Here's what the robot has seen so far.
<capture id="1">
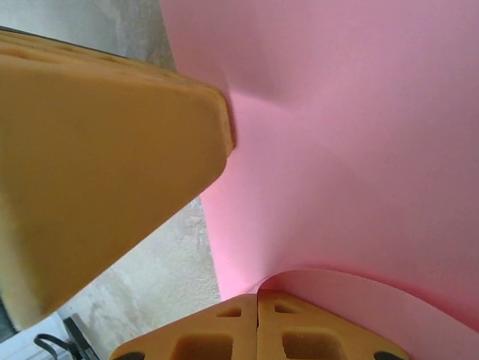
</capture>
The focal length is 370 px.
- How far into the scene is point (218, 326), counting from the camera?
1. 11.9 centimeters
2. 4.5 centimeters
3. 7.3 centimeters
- 3
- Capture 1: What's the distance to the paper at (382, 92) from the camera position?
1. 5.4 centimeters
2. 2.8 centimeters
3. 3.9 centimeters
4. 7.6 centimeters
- 1
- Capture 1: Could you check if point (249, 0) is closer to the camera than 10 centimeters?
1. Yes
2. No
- 1
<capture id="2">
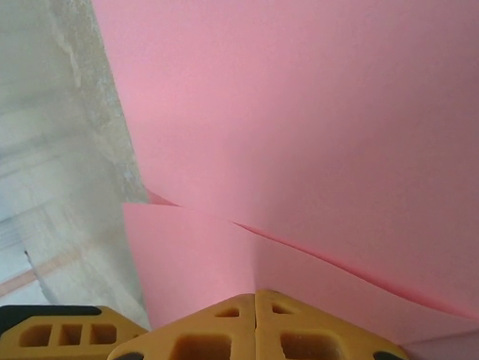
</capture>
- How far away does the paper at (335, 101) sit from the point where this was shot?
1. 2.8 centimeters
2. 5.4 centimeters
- 2
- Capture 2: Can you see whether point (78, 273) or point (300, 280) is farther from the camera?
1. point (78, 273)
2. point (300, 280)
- 1
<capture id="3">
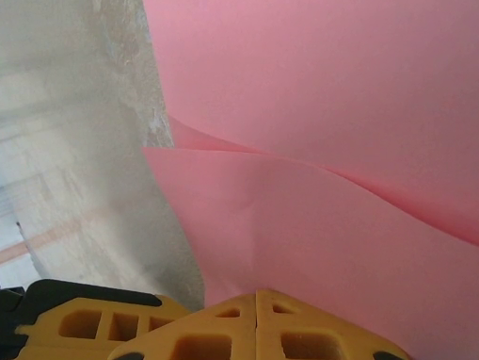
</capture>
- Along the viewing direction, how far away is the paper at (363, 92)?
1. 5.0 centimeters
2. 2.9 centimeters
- 1
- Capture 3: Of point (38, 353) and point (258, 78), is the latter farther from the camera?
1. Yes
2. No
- 2
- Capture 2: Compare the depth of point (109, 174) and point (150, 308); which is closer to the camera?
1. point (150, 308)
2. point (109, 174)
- 2
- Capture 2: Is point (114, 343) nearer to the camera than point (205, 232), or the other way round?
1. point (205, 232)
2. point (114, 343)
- 1
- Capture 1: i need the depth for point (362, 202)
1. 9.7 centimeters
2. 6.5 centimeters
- 2
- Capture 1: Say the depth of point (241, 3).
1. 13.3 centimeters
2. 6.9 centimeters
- 2
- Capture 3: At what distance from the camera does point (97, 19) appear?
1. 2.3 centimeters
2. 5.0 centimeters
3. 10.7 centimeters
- 3
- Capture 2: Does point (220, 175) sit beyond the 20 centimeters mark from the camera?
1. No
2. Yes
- 1
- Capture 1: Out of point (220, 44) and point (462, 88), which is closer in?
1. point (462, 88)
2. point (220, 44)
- 1
